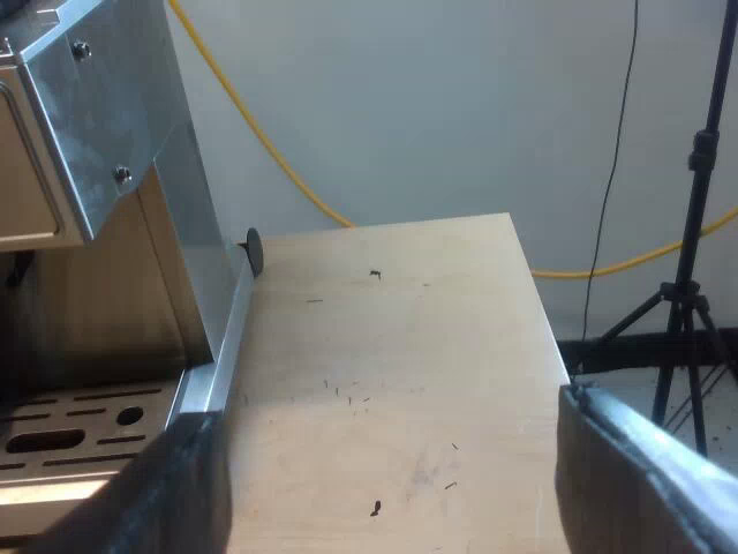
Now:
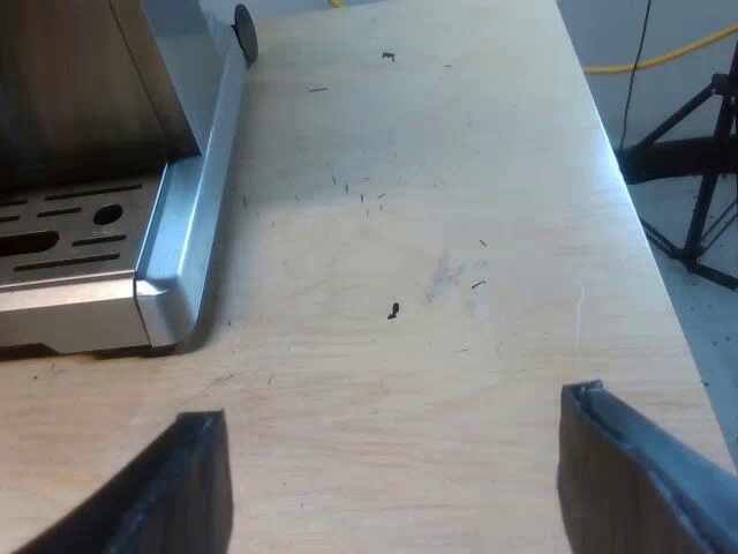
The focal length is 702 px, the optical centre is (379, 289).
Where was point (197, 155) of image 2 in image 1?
[211, 362]
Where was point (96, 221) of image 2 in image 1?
[119, 421]
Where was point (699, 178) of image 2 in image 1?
[657, 370]
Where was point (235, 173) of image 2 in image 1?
[239, 374]
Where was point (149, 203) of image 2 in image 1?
[166, 406]
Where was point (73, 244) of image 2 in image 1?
[97, 442]
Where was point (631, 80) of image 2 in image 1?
[588, 284]
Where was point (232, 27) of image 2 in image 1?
[243, 245]
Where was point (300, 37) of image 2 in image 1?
[299, 253]
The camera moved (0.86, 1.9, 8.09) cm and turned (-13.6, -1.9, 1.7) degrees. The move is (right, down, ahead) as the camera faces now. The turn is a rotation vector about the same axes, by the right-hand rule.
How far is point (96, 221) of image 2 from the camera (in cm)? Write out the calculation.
Match in image 1: (119, 421)
Lens distortion: small
Corrected for the turn = (119, 421) rotated by (13.6, 1.9, -1.7) degrees = (151, 259)
Parallax in x = 151 - 96 = 55 px
Pixels from centre = 151 - 379 = -228 px
Depth = (focal length · move right - pixels from centre · move ahead) / parallax = (702 · 0.86 - (-228) · 8.09) / 55 = (603.72 - (-1844.52)) / 55 = 2448.24 / 55 = 44.5 cm
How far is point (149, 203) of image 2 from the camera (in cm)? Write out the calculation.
Match in image 1: (166, 406)
Lens distortion: small
Corrected for the turn = (166, 406) rotated by (13.6, 1.9, -1.7) degrees = (195, 244)
Parallax in x = 195 - 149 = 46 px
Pixels from centre = 195 - 379 = -184 px
Depth = (focal length · move right - pixels from centre · move ahead) / parallax = (702 · 0.86 - (-184) · 8.09) / 46 = (603.72 - (-1488.56)) / 46 = 2092.28 / 46 = 45.5 cm
